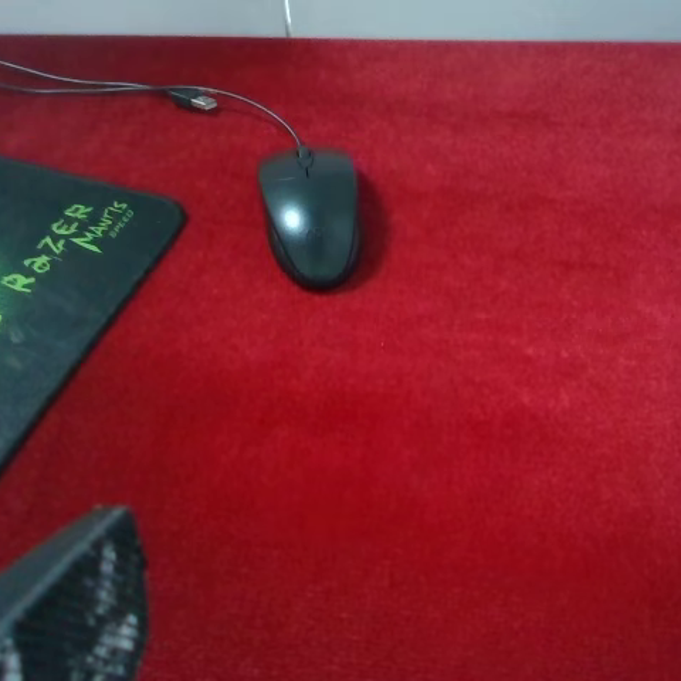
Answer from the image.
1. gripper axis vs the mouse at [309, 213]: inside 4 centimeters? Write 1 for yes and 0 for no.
0
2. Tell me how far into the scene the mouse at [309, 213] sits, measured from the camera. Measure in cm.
48
